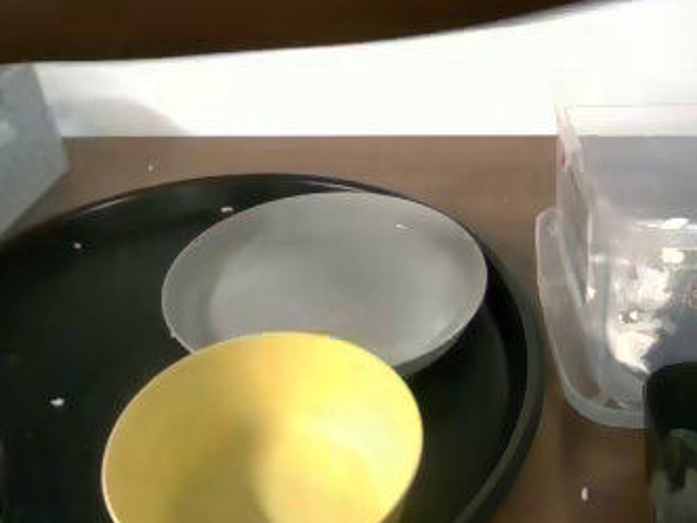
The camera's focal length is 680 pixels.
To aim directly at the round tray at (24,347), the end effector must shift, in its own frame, down.
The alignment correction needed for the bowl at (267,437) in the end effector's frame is 2.6 cm to the left and 14.8 cm down.
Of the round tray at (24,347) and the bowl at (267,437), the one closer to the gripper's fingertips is the bowl.
